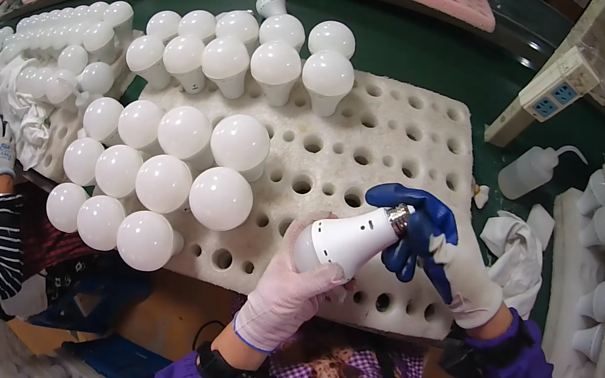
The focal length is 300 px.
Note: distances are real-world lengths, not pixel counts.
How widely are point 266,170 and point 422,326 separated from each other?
287 millimetres

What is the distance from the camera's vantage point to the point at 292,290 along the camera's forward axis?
248 millimetres

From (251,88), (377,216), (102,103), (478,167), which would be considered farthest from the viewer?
(478,167)

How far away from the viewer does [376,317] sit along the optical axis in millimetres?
325

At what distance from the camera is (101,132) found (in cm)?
33.2

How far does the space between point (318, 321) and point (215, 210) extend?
0.27m

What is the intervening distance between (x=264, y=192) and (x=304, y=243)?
12.4 centimetres

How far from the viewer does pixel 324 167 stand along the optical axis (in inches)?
15.13

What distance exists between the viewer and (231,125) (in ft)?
1.01

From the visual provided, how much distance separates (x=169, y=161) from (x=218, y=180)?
0.07m

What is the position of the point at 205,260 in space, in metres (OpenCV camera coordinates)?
(-0.120, 0.089, 0.346)

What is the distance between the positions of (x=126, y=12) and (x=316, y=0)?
431mm

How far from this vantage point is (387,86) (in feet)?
1.44

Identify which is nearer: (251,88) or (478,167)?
(251,88)

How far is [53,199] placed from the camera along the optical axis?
279 mm

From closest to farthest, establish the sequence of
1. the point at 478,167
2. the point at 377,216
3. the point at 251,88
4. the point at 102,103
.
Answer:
the point at 377,216 → the point at 102,103 → the point at 251,88 → the point at 478,167

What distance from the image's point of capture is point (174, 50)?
0.36m

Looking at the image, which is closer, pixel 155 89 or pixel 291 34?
pixel 291 34

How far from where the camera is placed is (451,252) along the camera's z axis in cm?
21.8

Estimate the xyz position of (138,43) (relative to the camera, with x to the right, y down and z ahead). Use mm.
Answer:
(-249, -230, 369)

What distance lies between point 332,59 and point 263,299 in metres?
0.29

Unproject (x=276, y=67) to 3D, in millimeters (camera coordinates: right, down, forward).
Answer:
(-31, -153, 351)
